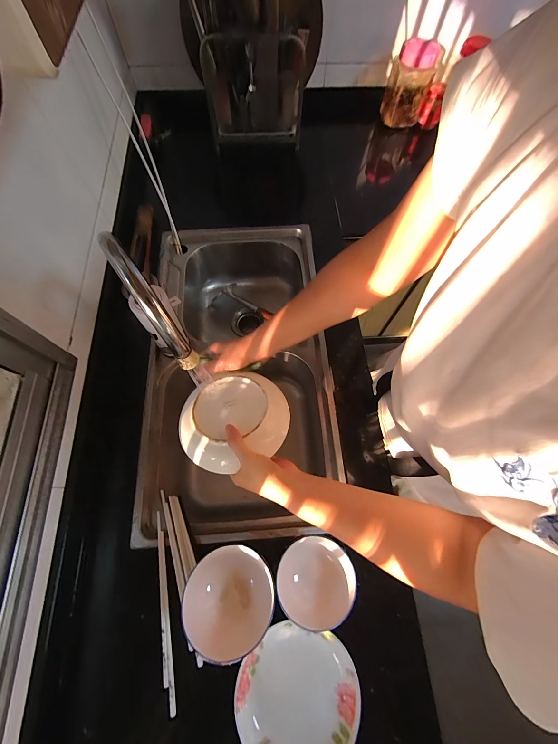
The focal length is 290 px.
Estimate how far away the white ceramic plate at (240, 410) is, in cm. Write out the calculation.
Endpoints: (178, 423), (290, 423)
Actual span: about 17.5 cm
Span in pixels = 290 - 178 = 112 px
Distance from the camera = focal length * actual span / span in pixels = 290 * 17.5 / 112 = 45.3 cm
